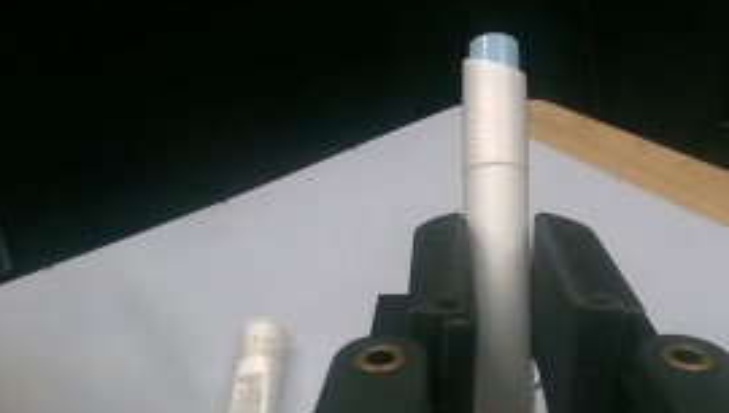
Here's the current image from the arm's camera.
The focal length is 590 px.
Is the gap between the camera and point x=595, y=33 smaller than 100cm? Write 1 for yes and 0 for no.
0
Is point x=652, y=268 farther from the camera than point x=643, y=149, or is it the other way around?
Between point x=652, y=268 and point x=643, y=149, the greater distance from the camera belongs to point x=643, y=149.
For this image, determine the depth of point x=711, y=155. No need to be exact.
The distance between the camera and point x=711, y=155 comes out to 150cm.
